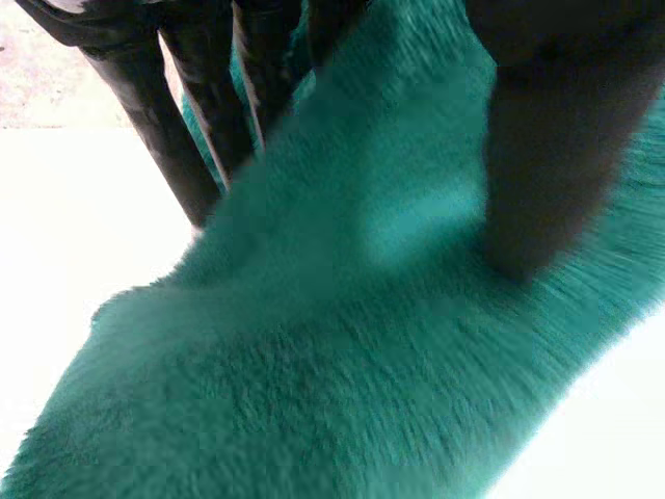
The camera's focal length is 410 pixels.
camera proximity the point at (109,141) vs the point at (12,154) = The point at (12,154)
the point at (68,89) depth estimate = 22 in
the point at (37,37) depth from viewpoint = 21 in
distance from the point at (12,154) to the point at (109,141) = 4 in
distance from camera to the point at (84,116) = 23 in
